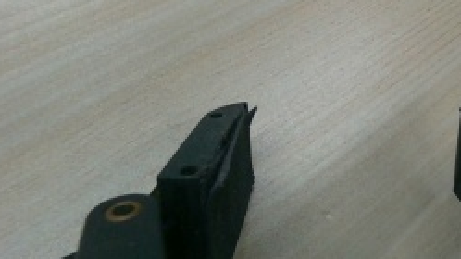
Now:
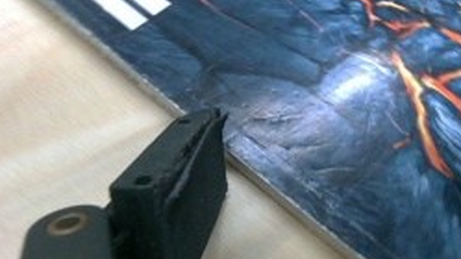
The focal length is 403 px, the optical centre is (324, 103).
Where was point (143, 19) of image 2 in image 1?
out of view
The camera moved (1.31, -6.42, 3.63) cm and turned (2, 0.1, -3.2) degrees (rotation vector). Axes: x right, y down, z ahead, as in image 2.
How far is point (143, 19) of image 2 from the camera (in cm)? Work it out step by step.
Same point in image 1: out of view, so can't triangulate
Depth ≈ 12.4 cm
